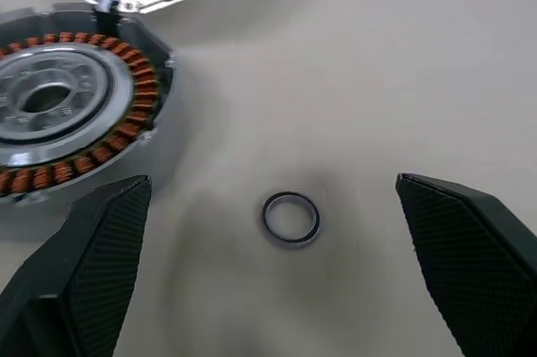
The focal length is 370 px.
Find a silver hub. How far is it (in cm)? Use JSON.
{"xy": [47, 101], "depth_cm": 13.2}
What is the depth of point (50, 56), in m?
0.14
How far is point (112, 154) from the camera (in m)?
0.12
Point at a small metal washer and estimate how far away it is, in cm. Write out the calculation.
Position in the image: (286, 196)
Edges: (261, 220), (320, 220)
Span in the image = 320 - 261 = 59 px
Physical span ≈ 1.9 cm
Distance from the camera = focal length × physical span / span in the image = 370 × 1.9 / 59 = 11.9 cm
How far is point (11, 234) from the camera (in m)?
0.12
